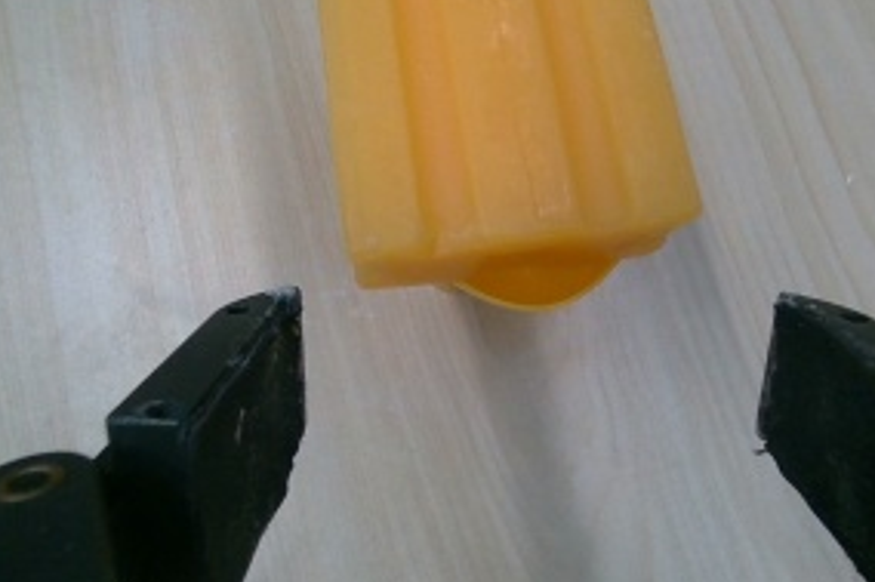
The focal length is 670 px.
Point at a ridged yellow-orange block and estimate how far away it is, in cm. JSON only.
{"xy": [516, 177], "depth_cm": 13.2}
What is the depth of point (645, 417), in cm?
20.8
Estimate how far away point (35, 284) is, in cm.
20.6
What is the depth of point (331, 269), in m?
0.212
